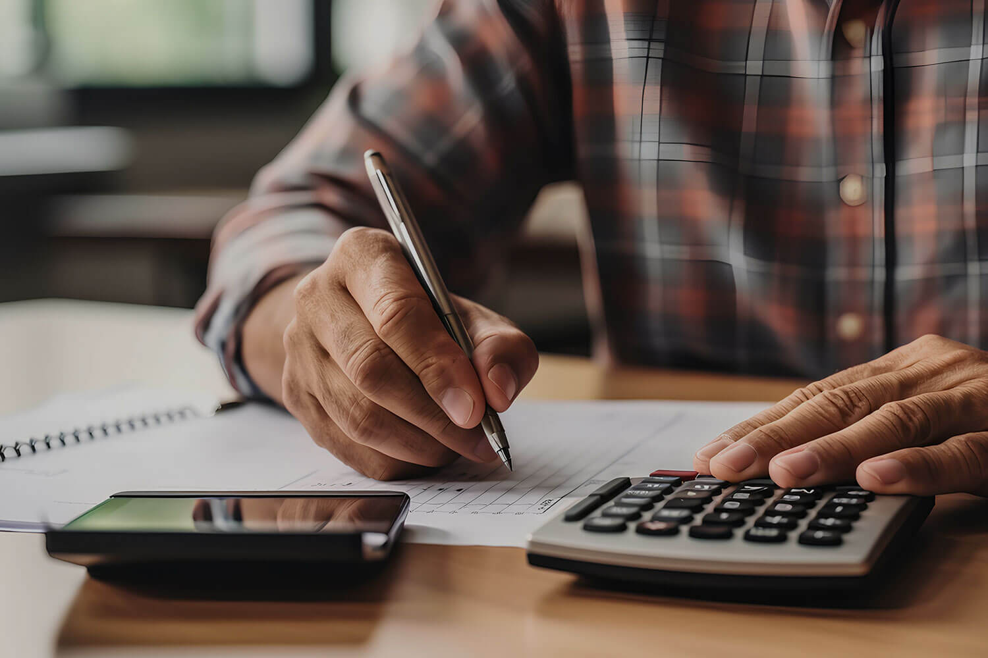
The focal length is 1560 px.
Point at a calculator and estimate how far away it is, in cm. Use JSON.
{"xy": [728, 533], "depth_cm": 50.3}
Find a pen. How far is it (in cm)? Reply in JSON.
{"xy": [429, 278], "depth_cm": 66.1}
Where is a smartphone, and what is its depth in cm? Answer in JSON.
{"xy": [234, 530], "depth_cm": 51.4}
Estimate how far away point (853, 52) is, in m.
0.892
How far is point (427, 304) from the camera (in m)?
0.647
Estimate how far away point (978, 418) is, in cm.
61.7
